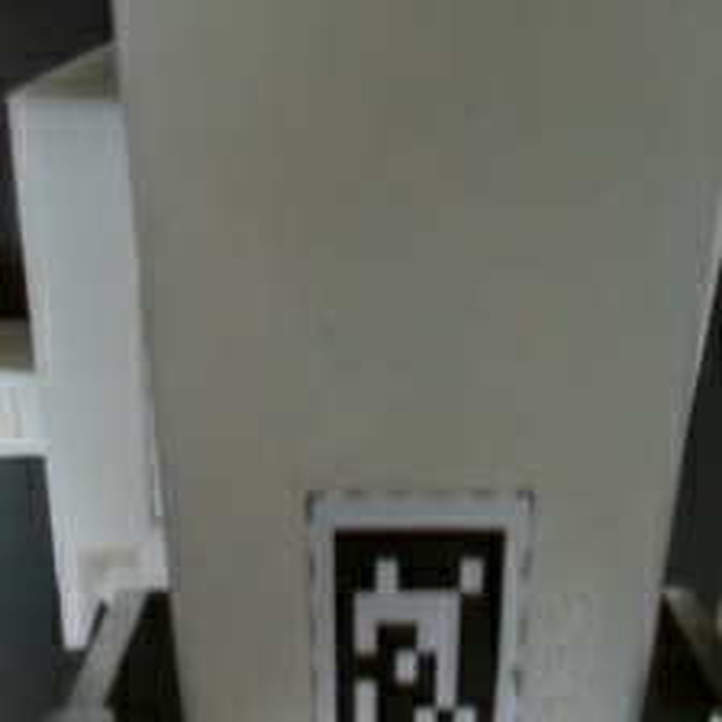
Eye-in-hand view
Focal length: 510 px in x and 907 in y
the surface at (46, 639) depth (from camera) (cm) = 25.7
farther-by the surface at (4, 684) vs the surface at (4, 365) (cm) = 6.3
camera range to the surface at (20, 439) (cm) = 20.0
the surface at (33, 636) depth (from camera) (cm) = 25.6
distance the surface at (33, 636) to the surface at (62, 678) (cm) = 1.9
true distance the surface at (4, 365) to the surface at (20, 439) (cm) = 1.7
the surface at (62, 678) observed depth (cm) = 26.2
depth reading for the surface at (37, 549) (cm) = 24.6
